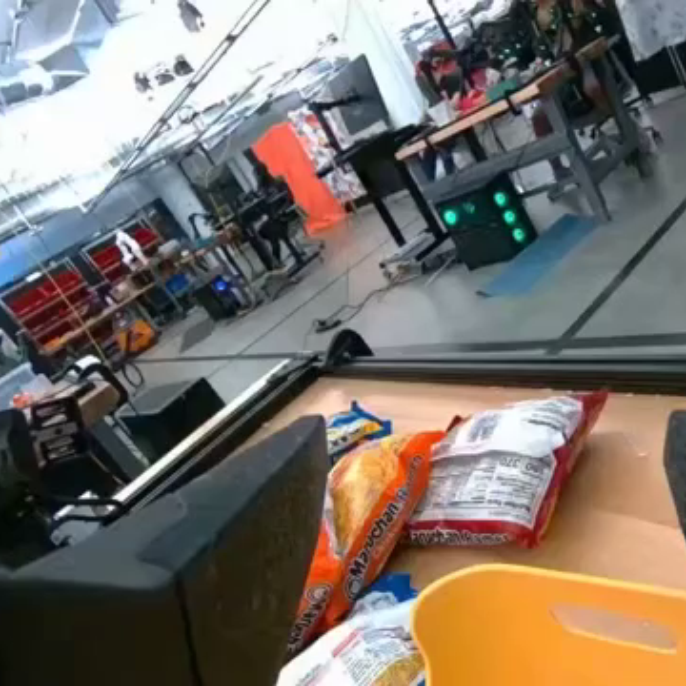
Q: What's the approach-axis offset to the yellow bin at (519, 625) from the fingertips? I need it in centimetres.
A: 7.1 cm.
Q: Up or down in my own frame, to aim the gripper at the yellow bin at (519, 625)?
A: Down.
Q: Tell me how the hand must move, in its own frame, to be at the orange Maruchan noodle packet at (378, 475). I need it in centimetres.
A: Left by 5.0 cm, then down by 17.2 cm, then forward by 25.7 cm.
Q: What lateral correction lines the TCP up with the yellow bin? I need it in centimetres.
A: Right by 1.8 cm.
